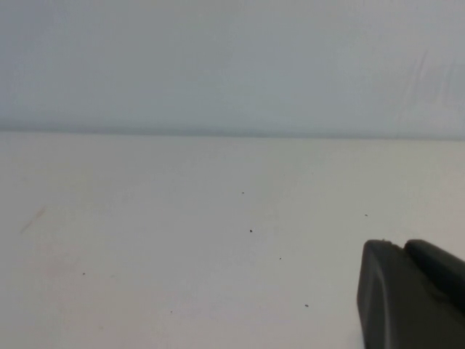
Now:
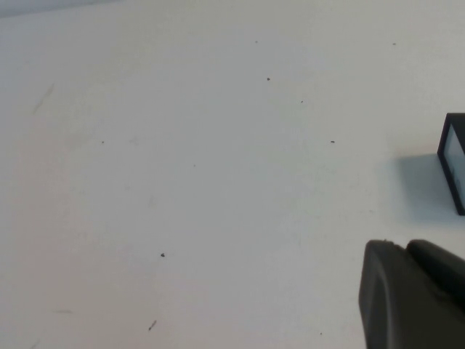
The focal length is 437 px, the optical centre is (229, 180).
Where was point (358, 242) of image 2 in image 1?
out of view
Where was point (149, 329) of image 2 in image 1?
out of view
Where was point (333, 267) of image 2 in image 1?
out of view
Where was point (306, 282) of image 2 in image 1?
out of view
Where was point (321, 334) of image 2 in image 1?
out of view
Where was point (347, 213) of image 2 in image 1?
out of view
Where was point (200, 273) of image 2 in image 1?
out of view
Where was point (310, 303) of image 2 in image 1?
out of view
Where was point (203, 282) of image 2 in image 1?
out of view
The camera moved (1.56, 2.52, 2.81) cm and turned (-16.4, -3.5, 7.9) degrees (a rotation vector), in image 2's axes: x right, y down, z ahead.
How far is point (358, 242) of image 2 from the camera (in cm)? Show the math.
Same point in image 1: out of view, so can't triangulate
Depth by eye ≈ 28.0 cm
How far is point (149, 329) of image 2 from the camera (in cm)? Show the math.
Same point in image 1: out of view, so can't triangulate
Depth by eye ≈ 26.4 cm
